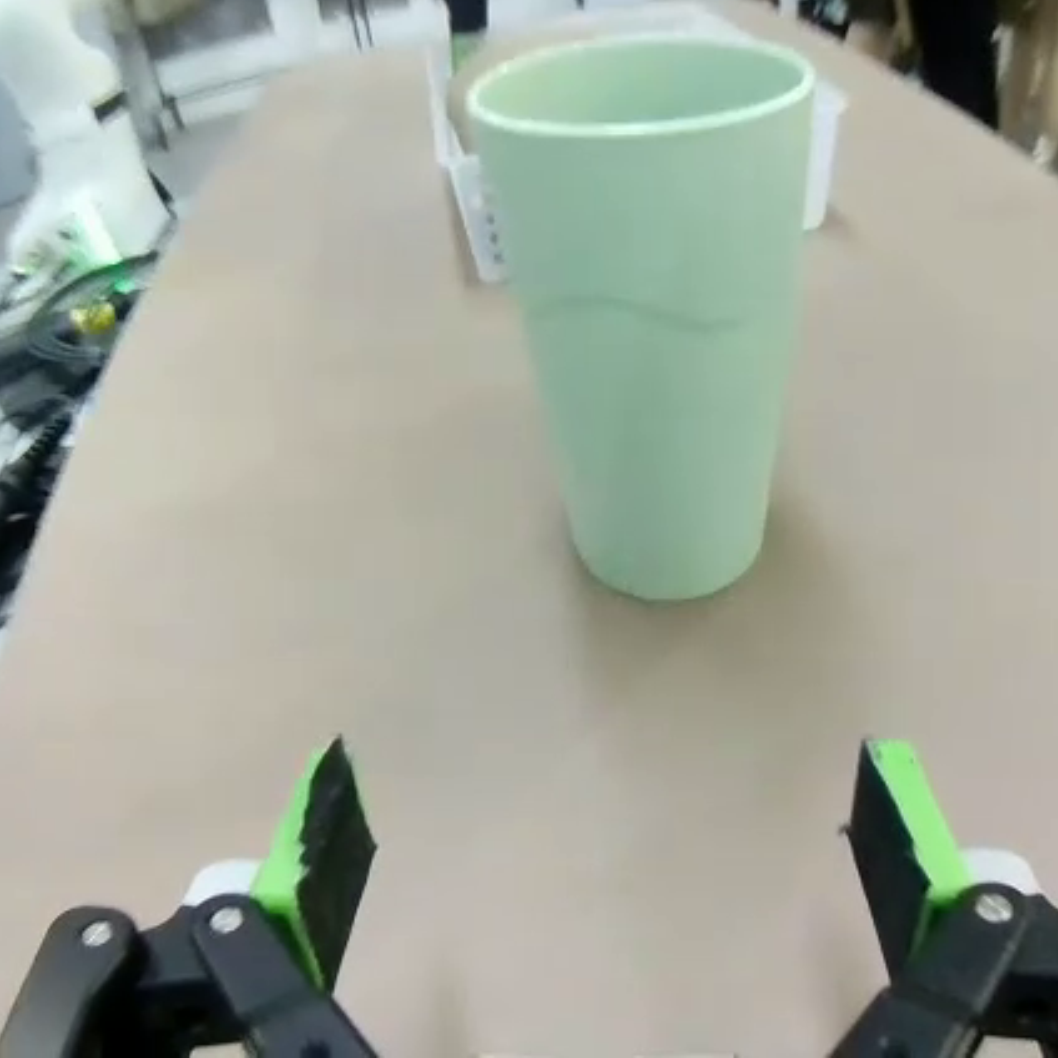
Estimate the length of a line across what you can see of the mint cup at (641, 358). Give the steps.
True size ≈ 17.5 cm
Edge pixels: (641, 31), (641, 597)
Apparent size = 597 - 31 = 566 px
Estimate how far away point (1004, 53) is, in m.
2.02
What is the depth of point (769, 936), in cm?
20.3
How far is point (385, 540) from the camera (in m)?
0.32
